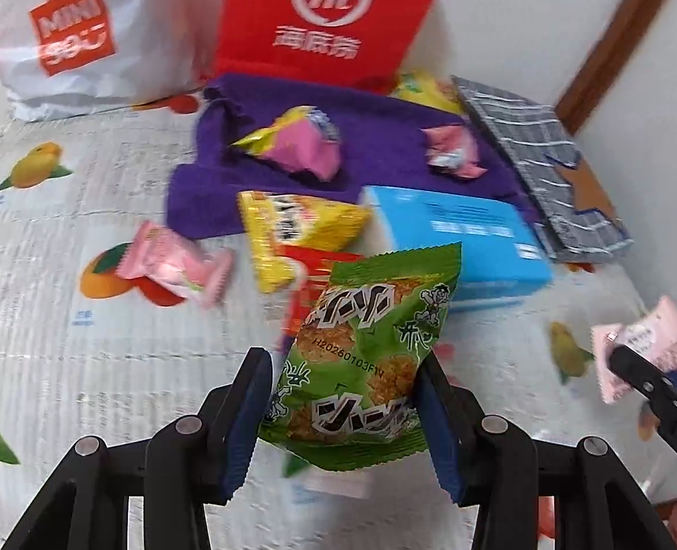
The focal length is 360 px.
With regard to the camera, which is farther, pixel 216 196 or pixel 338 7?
pixel 338 7

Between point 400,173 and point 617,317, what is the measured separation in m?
0.340

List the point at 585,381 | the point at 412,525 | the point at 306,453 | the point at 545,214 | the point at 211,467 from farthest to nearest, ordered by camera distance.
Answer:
the point at 545,214 → the point at 585,381 → the point at 412,525 → the point at 306,453 → the point at 211,467

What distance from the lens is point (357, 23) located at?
32.9cm

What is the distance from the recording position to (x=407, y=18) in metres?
0.327

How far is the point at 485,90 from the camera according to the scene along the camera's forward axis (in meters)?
0.499

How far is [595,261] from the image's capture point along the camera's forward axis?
1.290 ft

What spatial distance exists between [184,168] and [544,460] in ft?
0.861

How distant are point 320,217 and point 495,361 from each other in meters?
0.179

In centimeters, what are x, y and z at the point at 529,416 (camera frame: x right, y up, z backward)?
(14.9, -11.2, -23.4)

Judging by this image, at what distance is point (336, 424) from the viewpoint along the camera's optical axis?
9.9 centimetres

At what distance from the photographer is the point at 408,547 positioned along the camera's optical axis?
6.33 inches

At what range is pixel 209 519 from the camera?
144 mm

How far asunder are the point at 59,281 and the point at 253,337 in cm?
14.6

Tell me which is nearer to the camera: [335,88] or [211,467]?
[211,467]

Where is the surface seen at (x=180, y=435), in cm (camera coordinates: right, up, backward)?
(-3.6, -3.7, -7.0)

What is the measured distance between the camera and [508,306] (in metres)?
0.300

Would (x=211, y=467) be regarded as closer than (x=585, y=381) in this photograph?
Yes

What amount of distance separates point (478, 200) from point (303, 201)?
15.0cm

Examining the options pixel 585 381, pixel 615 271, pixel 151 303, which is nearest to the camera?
pixel 151 303

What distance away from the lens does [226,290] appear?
0.232m

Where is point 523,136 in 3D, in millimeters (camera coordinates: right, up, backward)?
(307, 228, -499)
